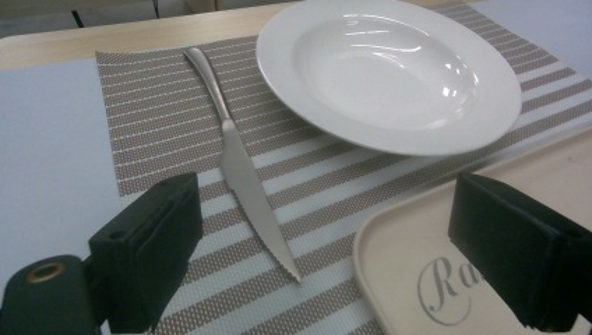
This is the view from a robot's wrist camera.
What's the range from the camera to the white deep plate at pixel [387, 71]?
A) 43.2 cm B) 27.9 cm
B)
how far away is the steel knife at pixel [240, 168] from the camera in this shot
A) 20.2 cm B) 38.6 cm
A)
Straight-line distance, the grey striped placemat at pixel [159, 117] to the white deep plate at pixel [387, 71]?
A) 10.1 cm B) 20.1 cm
B)
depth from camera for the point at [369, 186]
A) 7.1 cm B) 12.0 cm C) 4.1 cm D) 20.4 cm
D)
